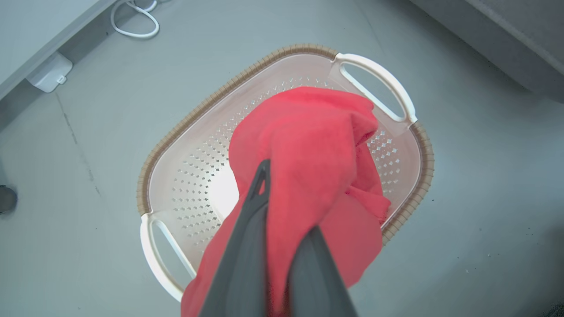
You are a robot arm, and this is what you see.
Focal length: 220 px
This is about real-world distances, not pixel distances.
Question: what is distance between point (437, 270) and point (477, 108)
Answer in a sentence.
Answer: My estimate is 29.0 centimetres.

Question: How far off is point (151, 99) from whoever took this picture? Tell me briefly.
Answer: 45.2 centimetres, roughly.

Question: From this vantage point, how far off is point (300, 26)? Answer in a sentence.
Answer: The depth is 45.5 centimetres.

